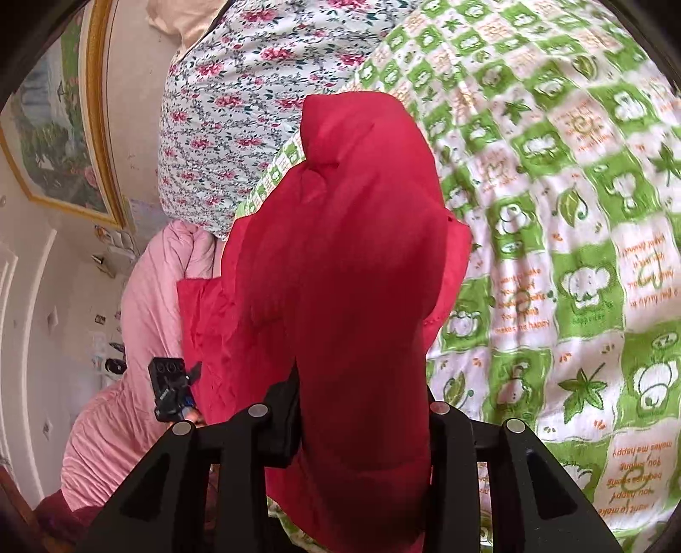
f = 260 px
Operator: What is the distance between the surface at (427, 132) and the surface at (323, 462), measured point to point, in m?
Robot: Straight line: 0.279 m.
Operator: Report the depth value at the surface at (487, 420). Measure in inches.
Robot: That's 4.6 in.
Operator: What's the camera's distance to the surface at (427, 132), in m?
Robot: Somewhere near 0.221 m.
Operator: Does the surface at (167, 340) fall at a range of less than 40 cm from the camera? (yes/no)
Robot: no
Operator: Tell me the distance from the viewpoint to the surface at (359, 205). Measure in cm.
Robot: It's 9.6 cm away.
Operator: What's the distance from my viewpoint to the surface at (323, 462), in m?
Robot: I'd estimate 0.074 m.
